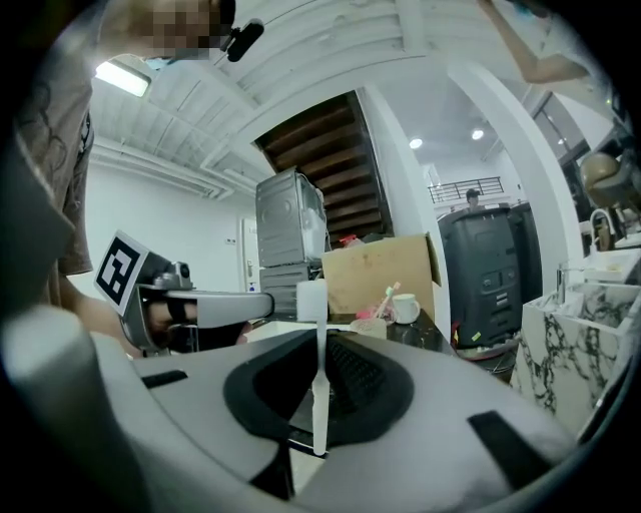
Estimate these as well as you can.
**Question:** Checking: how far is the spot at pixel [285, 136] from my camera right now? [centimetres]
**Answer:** 147.6 centimetres

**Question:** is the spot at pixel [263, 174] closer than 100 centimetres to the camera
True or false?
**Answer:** False

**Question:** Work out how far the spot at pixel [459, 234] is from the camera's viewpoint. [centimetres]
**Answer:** 76.5 centimetres

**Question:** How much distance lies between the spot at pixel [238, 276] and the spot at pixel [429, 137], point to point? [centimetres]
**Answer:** 519.9 centimetres

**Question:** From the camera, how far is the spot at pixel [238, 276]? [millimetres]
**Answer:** 2563 millimetres

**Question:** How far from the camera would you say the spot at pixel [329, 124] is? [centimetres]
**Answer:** 138.7 centimetres

